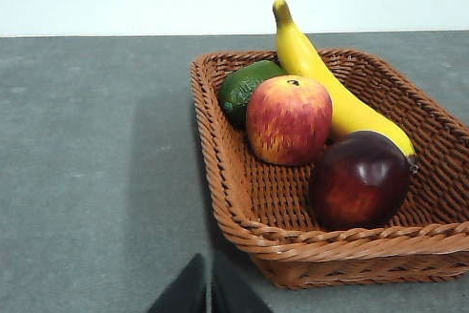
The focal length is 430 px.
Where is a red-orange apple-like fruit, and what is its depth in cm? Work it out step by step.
Location: (290, 108)
Opposite edges: (283, 165), (293, 75)
Size in the image = sqrt((293 - 283)^2 + (165 - 75)^2) = 91 px
Physical size ≈ 7.3 cm
Depth = focal length * physical size / size in the image = 430 * 7.3 / 91 = 34.5 cm
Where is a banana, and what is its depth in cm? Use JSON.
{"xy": [353, 115], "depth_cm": 36.1}
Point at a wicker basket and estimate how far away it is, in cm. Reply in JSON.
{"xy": [448, 225], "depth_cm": 22.6}
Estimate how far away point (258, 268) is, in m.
0.282
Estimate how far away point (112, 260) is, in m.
0.286
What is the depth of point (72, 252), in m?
0.292
